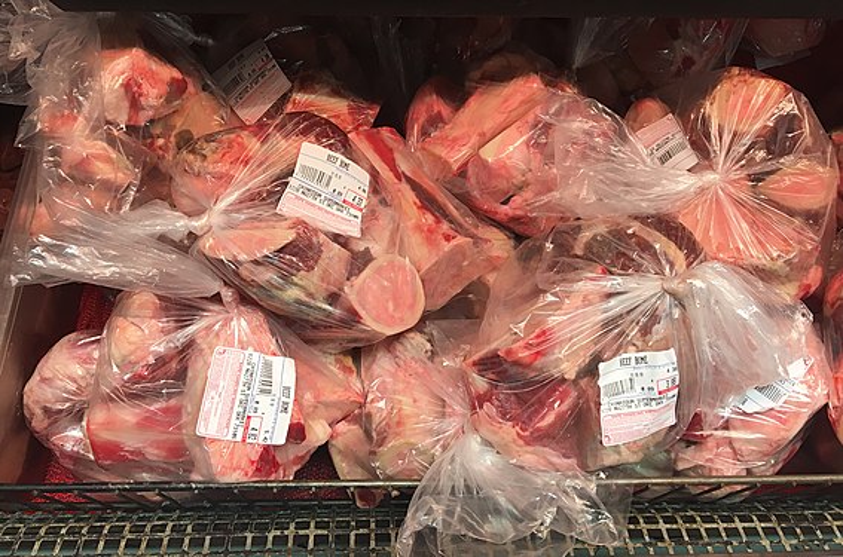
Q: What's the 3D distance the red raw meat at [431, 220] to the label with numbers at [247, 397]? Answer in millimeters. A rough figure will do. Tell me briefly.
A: Best guess: 199 millimetres.
